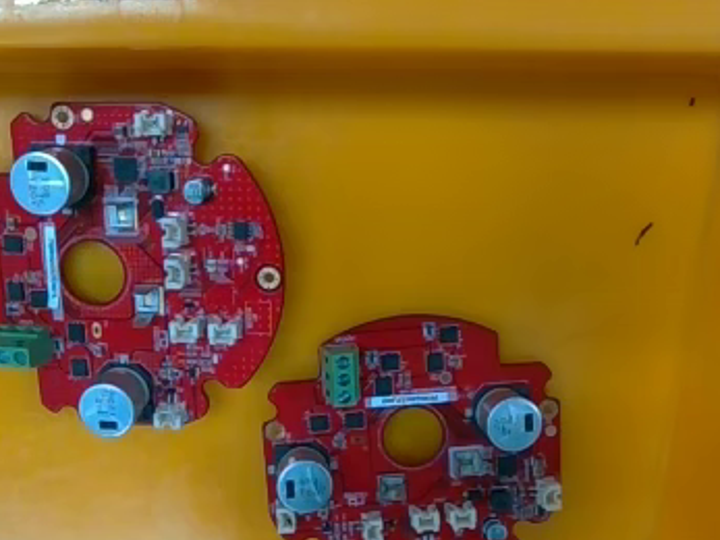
Input: Can you estimate how wide the capacitor @ (42, 183) actually is? (in cm)
Output: 2
Input: Camera-to-capacitor @ (42, 183) range? (in cm)
Output: 21
Input: Compare the green terminal block @ (1, 349) with the yellow bin: which one is closer to the camera?
Output: yellow bin
